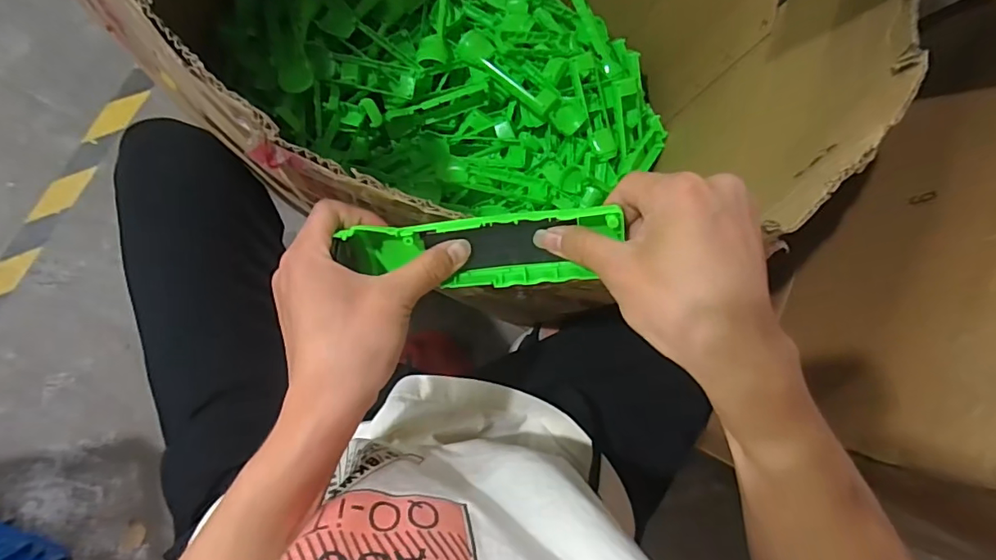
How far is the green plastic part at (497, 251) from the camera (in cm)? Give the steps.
Edges: (333, 258), (626, 234)
True span ≈ 17.0 cm
Apparent span = √((626 − 333)² + (258 − 234)²) = 294 px
Focal length ≈ 530 px
Distance from the camera = focal length × true span ÷ apparent span = 530 × 17.0 ÷ 294 = 30.6 cm
